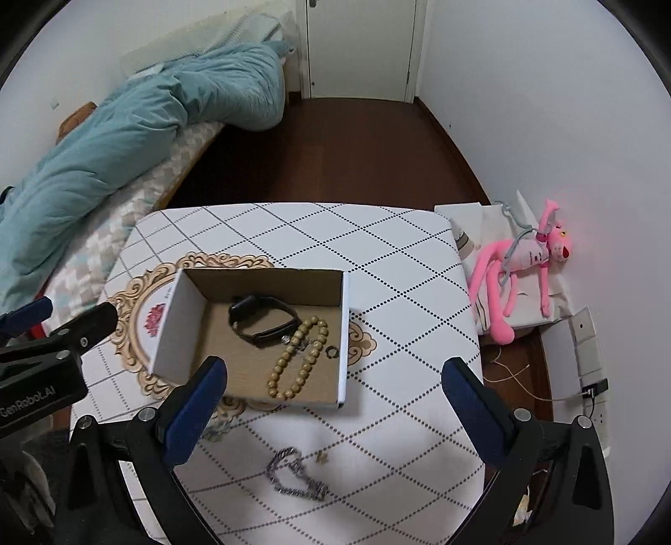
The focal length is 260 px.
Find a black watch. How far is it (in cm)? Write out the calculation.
Position in the image: (248, 305)
Edge pixels: (253, 294), (273, 341)
Size in the image = √((273 - 253)² + (341 - 294)²) = 51 px
Physical size ≈ 5.5 cm
Distance = focal length × physical size / size in the image = 260 × 5.5 / 51 = 28.0 cm
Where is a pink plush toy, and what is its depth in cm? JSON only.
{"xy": [553, 243], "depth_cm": 49.9}
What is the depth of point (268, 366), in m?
0.261
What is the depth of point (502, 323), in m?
0.491
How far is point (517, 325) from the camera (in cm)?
53.6
